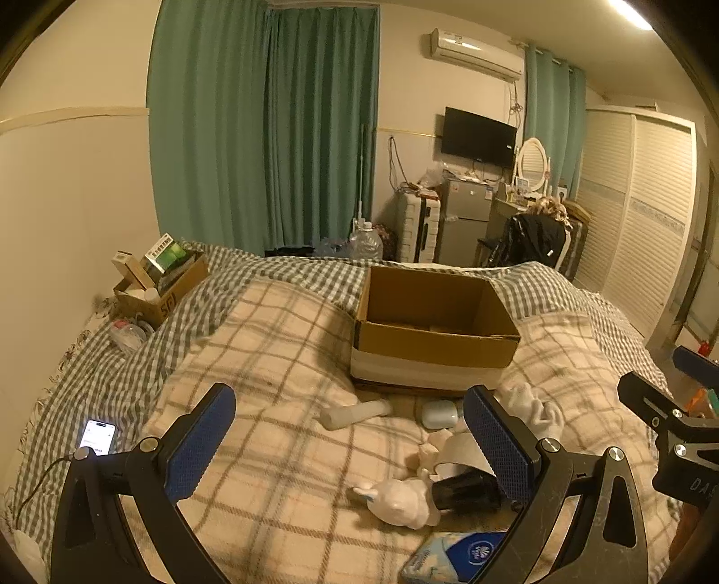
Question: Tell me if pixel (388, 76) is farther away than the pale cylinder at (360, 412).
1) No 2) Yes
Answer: 2

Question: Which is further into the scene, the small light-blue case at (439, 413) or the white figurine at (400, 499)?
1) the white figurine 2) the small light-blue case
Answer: 2

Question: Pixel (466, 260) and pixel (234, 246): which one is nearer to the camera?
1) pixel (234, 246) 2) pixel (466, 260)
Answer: 1

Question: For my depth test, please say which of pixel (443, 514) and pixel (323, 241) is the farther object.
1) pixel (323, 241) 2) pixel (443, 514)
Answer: 1

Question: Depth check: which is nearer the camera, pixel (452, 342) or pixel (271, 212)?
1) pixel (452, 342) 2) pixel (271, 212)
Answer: 1

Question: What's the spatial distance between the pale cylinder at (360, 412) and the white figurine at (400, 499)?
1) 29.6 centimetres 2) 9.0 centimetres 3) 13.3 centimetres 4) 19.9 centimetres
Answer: 3

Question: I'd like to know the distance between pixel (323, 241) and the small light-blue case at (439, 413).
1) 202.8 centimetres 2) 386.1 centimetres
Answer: 1

